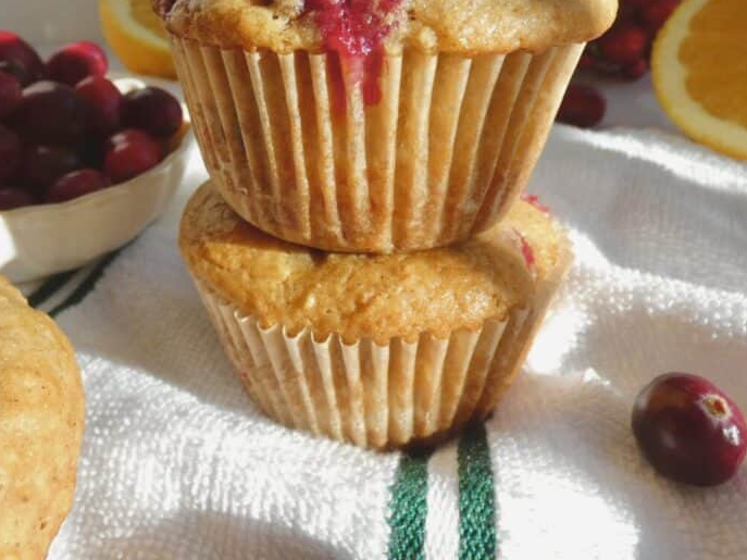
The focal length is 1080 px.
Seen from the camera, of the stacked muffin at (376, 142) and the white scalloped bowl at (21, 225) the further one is the white scalloped bowl.
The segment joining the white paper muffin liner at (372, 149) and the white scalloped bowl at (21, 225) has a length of 3in.
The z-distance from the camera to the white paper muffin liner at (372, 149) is 7in.
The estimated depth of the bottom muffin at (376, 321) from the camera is 7in.
